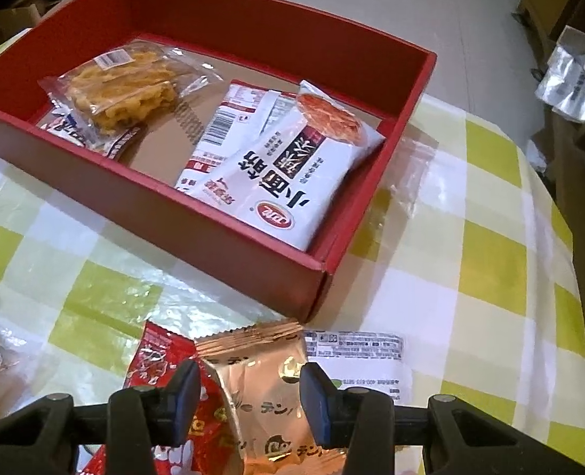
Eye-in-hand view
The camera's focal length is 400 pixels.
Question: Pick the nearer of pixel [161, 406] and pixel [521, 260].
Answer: pixel [161, 406]

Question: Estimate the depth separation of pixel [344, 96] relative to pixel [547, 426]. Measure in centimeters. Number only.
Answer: 8.9

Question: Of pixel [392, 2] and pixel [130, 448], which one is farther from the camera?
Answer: pixel [392, 2]

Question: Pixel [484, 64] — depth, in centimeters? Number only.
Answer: 81.9

